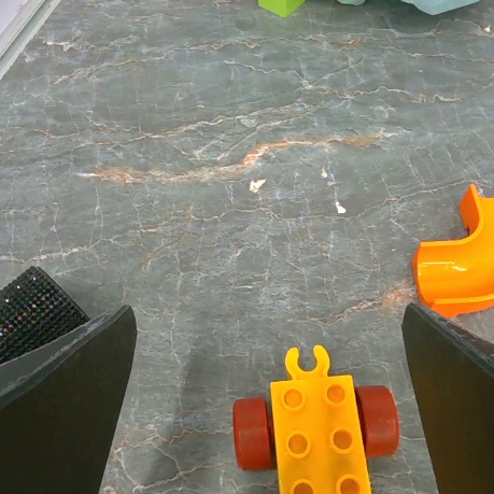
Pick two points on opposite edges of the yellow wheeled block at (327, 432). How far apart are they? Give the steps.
True span ≈ 3.1 cm
Endpoints: (275, 438), (360, 429)
Apparent span = √((360 − 275)² + (438 − 429)²) = 85 px
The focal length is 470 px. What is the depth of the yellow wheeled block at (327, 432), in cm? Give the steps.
Depth = focal length × true span / apparent span = 470 × 3.1 / 85 = 17.1 cm
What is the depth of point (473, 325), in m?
0.216
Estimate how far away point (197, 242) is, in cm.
23.9
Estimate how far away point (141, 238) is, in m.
0.241
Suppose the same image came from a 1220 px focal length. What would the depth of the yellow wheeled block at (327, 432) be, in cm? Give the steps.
Depth = focal length × true span / apparent span = 1220 × 3.1 / 85 = 44.5 cm
